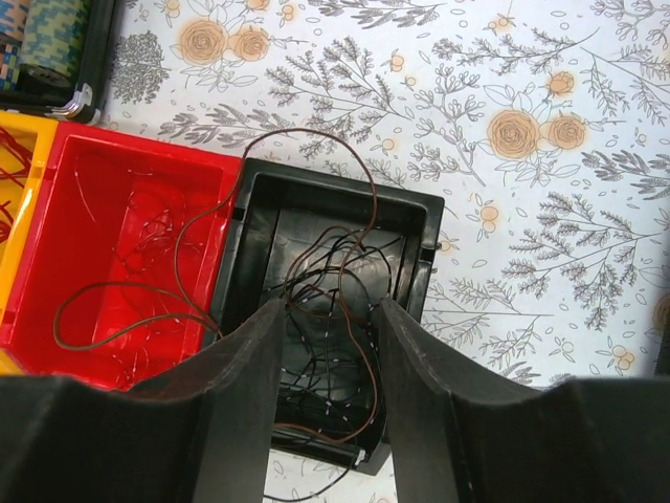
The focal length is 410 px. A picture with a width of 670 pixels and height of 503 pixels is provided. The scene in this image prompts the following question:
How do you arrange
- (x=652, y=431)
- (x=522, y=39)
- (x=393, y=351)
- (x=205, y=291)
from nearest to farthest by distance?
1. (x=652, y=431)
2. (x=393, y=351)
3. (x=205, y=291)
4. (x=522, y=39)

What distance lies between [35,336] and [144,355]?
0.07 m

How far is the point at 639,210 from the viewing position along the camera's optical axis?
0.31 metres

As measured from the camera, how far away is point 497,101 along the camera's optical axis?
1.049ft

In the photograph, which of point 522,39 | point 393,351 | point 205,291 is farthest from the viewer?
point 522,39

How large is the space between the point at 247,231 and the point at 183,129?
140mm

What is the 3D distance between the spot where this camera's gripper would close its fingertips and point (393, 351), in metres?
0.04

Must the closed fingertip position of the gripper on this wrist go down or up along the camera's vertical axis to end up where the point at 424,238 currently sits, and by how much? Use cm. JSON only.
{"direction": "up", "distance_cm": 2.9}

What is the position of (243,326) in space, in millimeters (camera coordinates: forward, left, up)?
(113, 25, -19)

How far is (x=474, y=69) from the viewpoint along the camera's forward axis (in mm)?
323

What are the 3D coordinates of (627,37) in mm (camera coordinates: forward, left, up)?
(320, -229, 172)

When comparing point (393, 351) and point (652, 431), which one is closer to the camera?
point (652, 431)

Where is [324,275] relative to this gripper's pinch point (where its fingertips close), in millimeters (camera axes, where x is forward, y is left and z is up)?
(161, 7, 5)

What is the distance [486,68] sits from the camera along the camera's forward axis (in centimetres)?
32.3

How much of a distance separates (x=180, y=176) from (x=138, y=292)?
101mm

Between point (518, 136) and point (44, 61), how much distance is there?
354 millimetres

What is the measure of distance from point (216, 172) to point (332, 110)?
0.397 feet

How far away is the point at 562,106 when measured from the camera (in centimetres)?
31.7

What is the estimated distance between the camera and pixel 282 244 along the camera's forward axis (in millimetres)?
313

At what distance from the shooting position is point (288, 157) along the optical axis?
1.063ft

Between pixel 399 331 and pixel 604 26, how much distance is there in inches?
13.82

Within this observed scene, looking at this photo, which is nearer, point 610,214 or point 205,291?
point 205,291

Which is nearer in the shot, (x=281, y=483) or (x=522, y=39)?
(x=281, y=483)

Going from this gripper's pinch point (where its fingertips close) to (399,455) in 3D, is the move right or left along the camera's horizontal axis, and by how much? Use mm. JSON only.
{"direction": "right", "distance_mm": 18}

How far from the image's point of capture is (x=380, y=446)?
0.782ft

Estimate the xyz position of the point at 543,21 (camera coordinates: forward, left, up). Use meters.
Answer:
(0.324, -0.166, 0.187)

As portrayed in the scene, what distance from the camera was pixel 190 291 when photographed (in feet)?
1.03
